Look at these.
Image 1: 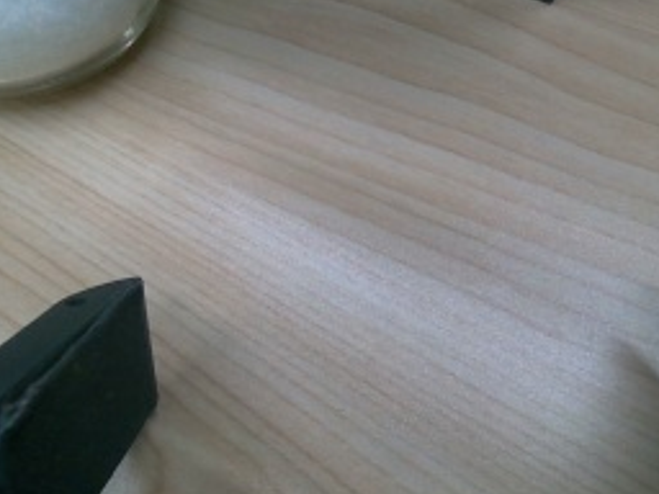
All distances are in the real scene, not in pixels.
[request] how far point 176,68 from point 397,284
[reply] About 6.2 cm, straight-line.
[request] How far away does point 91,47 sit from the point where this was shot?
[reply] I'd estimate 10.0 cm.
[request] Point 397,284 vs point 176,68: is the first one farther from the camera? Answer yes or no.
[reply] no
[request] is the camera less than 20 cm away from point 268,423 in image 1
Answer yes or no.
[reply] yes
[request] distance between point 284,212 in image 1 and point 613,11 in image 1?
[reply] Best guess: 8.2 cm.
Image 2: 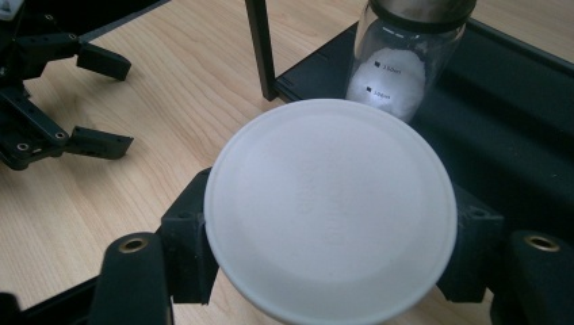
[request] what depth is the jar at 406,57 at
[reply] 16.3 cm from the camera.
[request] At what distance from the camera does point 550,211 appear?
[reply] The depth is 19.0 cm.
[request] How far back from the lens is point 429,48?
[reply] Approximately 15.7 cm.
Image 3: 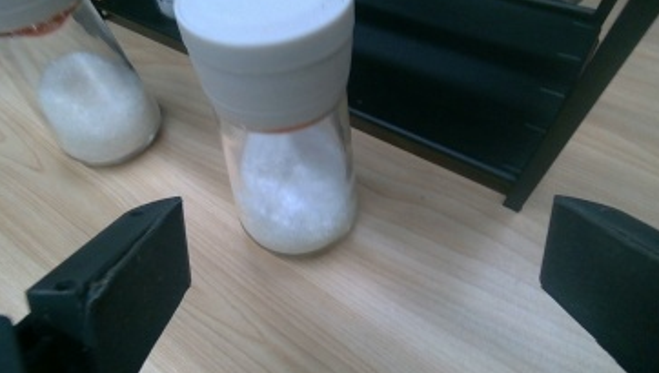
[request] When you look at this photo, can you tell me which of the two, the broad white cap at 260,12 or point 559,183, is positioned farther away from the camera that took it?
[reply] Point 559,183 sits farther back.
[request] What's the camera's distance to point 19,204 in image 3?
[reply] It's about 24.2 cm away.
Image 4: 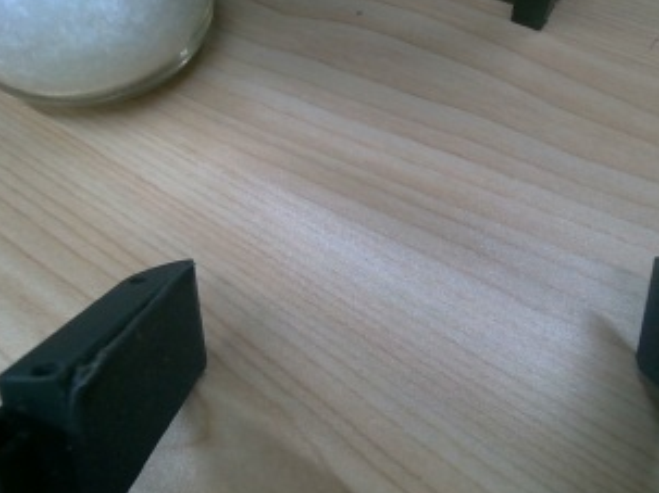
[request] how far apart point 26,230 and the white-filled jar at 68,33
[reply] About 3.8 cm.
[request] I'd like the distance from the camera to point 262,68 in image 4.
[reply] Approximately 11.2 cm.
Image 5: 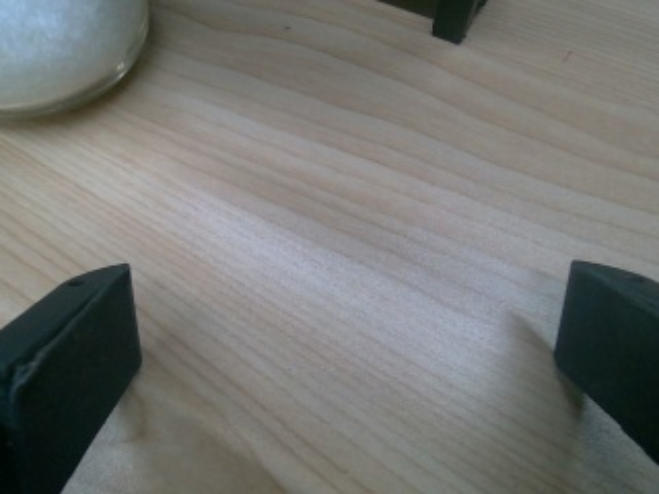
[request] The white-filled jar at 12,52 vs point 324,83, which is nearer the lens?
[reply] The white-filled jar at 12,52 is in front.
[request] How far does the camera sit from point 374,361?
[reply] 7.9 cm, roughly.
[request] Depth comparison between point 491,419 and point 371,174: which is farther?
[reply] I think point 371,174.
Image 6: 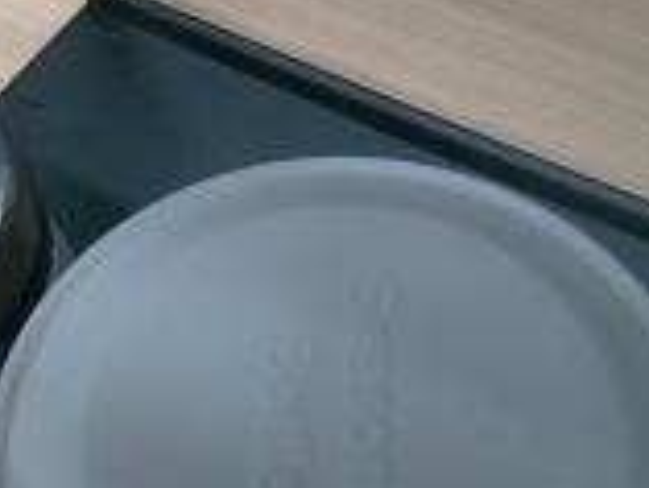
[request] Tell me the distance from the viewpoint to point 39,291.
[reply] The depth is 11.9 cm.
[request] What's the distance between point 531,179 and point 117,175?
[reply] Approximately 11.8 cm.
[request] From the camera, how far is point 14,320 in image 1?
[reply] The camera is 8.7 cm from point 14,320 in image 1.
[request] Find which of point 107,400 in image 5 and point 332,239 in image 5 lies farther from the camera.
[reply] It would be point 332,239 in image 5.
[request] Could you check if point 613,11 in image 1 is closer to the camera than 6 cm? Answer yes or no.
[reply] no
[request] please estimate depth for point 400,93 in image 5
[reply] Around 10.9 cm.
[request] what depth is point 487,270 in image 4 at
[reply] The depth is 8.4 cm.
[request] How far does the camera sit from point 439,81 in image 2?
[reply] I'd say 25.1 cm.
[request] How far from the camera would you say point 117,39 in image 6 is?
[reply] Around 29.6 cm.
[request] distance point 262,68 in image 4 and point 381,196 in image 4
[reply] Estimated: 4.5 cm.
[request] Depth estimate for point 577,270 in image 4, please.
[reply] Around 8.2 cm.
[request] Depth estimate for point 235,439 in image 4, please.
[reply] 7.5 cm from the camera.
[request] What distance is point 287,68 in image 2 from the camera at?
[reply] Maybe 28.3 cm.
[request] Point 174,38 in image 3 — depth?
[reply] Point 174,38 in image 3 sits about 31.6 cm away.
